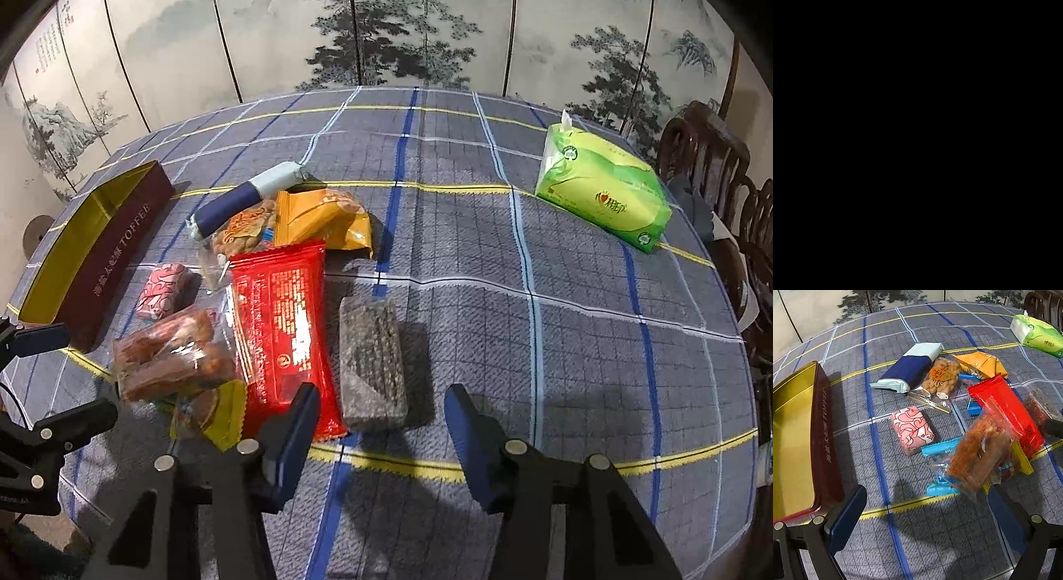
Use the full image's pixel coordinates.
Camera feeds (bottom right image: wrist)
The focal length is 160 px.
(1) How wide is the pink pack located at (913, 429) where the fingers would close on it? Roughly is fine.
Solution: 3 cm
